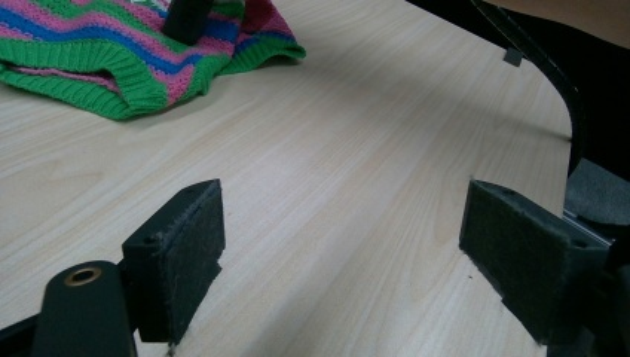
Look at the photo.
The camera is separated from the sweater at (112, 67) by 0.196 m.
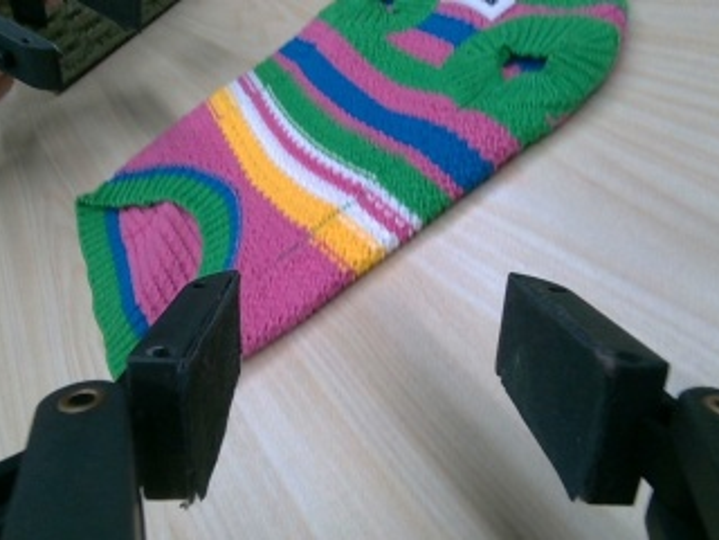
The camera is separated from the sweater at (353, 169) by 0.202 m.
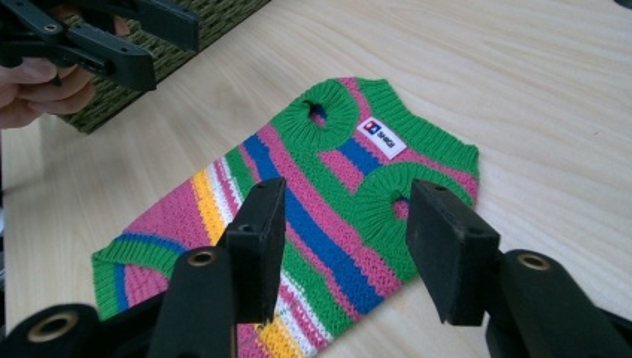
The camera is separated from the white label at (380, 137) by 0.214 m.
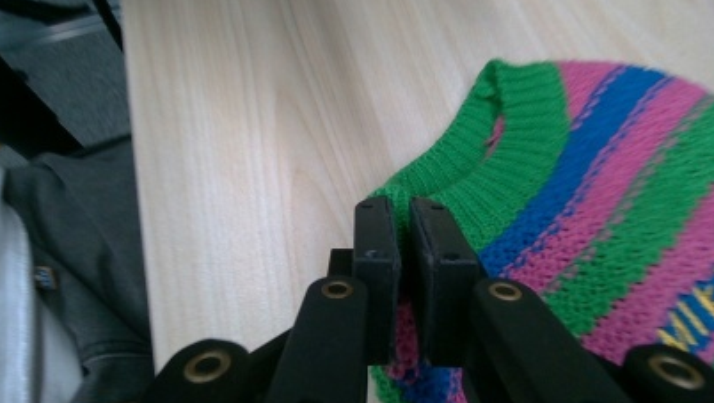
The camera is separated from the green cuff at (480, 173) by 0.132 m.
